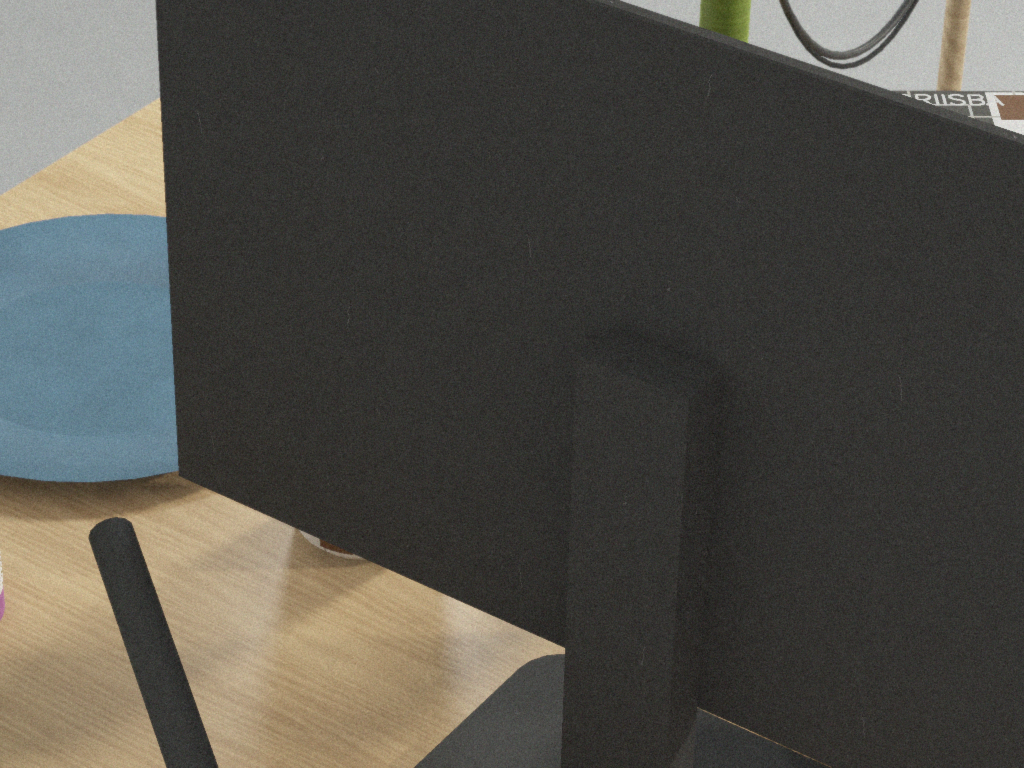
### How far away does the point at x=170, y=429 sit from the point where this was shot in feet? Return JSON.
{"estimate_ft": 5.7}

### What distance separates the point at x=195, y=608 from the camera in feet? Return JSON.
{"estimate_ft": 5.4}

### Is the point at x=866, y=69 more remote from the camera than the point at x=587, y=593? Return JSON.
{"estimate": true}

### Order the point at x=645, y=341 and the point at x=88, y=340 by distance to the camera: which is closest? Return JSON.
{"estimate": "point at x=645, y=341"}

